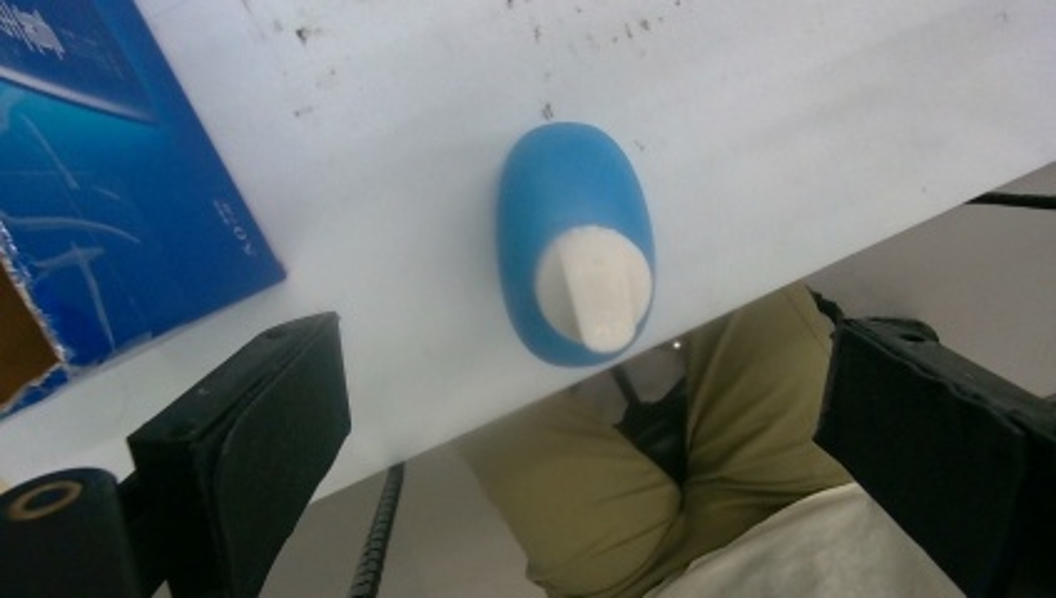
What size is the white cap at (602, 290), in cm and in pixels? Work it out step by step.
True span ~ 3.2 cm
Opposite edges: (541, 259), (644, 311)
Span in pixels = sqrt((644 - 541)**2 + (311 - 259)**2) = 115 px
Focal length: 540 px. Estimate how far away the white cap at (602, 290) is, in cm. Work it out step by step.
Distance from the camera = focal length * true span / span in pixels = 540 * 3.2 / 115 = 15.0 cm
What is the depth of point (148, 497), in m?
0.060
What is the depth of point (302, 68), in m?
0.307
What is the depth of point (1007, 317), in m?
1.116
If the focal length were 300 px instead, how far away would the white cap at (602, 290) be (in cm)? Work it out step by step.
Distance from the camera = focal length * true span / span in pixels = 300 * 3.2 / 115 = 8.3 cm
